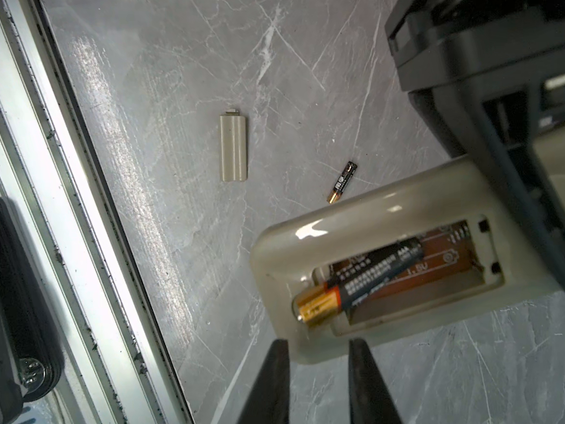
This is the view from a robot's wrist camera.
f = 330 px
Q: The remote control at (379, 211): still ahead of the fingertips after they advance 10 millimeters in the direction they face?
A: Yes
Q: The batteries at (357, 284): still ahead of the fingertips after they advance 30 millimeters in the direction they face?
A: No
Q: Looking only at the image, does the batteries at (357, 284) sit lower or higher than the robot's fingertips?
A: Higher
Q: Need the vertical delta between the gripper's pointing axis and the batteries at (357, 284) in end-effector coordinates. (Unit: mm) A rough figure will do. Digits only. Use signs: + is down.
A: -14
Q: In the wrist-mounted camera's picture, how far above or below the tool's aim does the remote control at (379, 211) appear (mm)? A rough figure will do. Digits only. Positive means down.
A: -30
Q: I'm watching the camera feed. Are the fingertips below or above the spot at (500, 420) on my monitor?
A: Above
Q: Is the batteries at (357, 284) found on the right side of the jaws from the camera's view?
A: Yes
